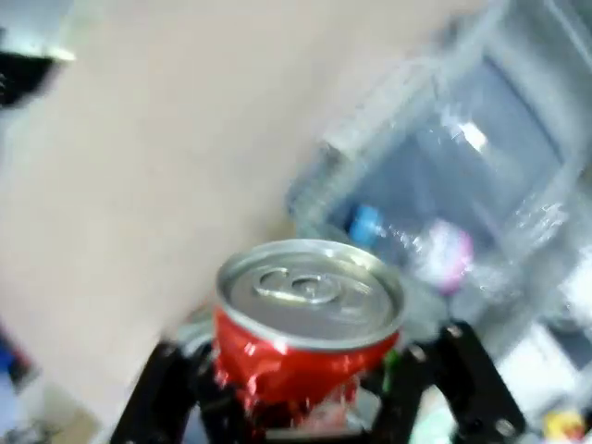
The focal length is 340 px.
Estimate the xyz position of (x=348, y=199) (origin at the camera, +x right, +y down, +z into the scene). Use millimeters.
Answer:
(47, -25, 301)

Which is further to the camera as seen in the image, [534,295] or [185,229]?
[185,229]

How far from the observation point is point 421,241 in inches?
10.54

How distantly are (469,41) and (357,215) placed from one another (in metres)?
0.17

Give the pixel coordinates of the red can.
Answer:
(305, 325)

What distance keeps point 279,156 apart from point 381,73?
12.5 cm

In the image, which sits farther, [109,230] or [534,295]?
[109,230]

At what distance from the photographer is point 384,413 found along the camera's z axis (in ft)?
0.27

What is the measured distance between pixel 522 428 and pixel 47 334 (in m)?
0.53

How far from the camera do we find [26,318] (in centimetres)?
37.0

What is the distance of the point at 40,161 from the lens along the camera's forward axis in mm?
324

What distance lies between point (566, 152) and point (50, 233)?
61.2 centimetres

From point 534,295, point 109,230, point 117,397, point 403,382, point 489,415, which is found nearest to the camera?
point 489,415

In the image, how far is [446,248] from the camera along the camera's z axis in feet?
0.84

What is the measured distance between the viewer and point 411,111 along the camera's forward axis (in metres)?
0.18

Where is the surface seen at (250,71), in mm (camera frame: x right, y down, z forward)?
(-44, -147, 293)

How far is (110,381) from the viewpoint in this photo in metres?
0.38

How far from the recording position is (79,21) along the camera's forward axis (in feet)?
0.95
